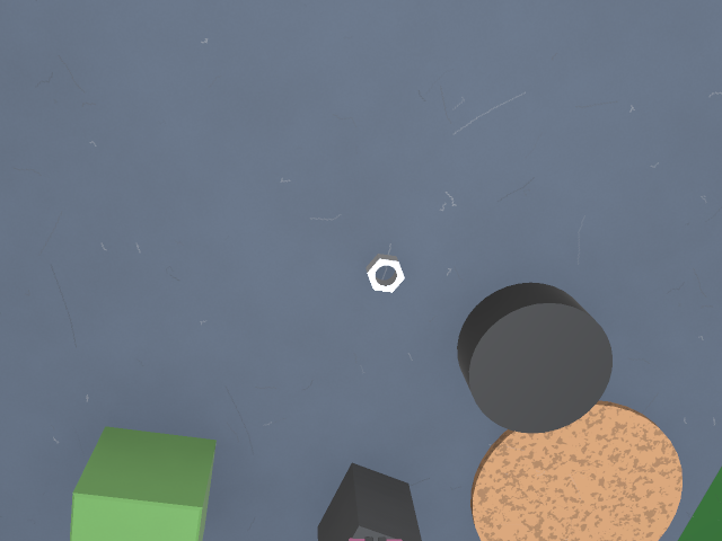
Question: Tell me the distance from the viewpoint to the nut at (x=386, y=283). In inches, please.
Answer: About 11.0 inches

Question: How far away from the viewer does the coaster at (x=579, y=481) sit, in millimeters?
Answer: About 316 millimeters

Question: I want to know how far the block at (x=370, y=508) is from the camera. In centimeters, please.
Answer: About 28.3 centimeters

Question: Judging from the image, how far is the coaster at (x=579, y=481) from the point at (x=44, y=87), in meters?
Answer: About 0.269 meters

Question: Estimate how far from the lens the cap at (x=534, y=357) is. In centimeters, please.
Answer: About 27.3 centimeters

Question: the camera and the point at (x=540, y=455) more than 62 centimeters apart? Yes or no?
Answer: No

